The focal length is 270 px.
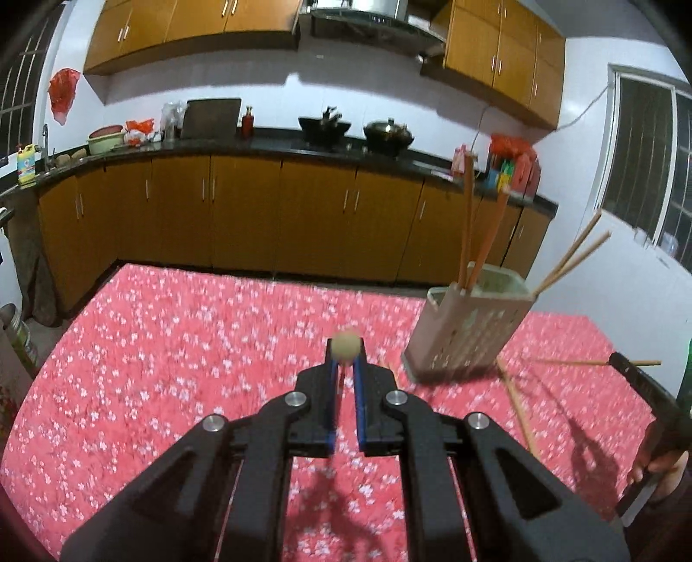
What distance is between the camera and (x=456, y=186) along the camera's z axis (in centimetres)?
135.5

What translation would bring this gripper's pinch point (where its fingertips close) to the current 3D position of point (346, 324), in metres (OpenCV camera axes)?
(0.002, 0.026, 0.251)

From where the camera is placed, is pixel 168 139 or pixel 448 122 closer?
pixel 168 139

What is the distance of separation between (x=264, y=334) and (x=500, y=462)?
0.318m

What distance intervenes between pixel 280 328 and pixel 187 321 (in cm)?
13.3

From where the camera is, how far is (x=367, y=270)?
5.290 feet

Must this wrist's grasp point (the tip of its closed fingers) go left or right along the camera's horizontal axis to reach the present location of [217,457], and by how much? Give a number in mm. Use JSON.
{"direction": "left", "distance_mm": 33}

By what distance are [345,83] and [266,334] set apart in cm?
179.3

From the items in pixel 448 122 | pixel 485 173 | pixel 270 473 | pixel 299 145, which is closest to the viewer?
pixel 270 473

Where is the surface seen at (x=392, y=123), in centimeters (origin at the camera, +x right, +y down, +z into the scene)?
(28.1, -93.9, 136.2)

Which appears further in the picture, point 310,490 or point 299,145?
point 299,145

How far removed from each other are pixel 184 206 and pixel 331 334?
51.21 inches

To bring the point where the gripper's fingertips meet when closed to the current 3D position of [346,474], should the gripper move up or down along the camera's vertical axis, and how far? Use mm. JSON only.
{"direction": "down", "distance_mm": 141}

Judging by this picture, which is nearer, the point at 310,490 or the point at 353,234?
the point at 310,490

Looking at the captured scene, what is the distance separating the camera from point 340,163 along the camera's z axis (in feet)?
4.039

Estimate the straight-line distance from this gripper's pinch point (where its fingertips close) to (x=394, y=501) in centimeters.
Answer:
17.6

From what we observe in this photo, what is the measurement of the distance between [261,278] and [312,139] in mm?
876

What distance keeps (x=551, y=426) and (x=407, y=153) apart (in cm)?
187.5

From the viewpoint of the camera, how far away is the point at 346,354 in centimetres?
10.8

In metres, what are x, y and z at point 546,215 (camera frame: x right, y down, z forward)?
(1.496, -0.492, 1.515)

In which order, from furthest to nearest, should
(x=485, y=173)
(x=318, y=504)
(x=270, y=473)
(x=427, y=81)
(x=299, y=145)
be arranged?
(x=485, y=173) > (x=427, y=81) > (x=299, y=145) > (x=318, y=504) > (x=270, y=473)

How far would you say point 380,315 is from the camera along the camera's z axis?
1.356 feet

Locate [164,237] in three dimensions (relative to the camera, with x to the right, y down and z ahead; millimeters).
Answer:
(-1060, -259, 1287)

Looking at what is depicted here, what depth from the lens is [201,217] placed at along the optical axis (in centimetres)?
126.6

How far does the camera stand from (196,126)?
4.500ft

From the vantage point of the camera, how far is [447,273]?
1.693 metres

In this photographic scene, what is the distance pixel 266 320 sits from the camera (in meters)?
0.358
